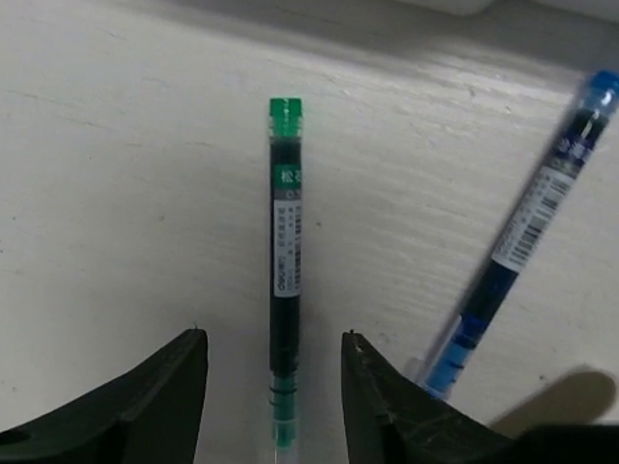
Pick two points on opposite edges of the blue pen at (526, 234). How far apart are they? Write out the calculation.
Physical span ≈ 1.0 cm
Opposite edges: (507, 223), (538, 242)
Span in pixels = √((538 − 507)² + (242 − 223)²) = 36 px
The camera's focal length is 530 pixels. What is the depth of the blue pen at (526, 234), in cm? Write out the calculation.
Distance = focal length × physical span / span in pixels = 530 × 1.0 / 36 = 14.7 cm
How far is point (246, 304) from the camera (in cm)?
17.6
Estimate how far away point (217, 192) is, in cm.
16.7
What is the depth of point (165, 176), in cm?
16.7
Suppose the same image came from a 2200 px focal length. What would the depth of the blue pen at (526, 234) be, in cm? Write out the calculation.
Distance = focal length × physical span / span in pixels = 2200 × 1.0 / 36 = 61.1 cm
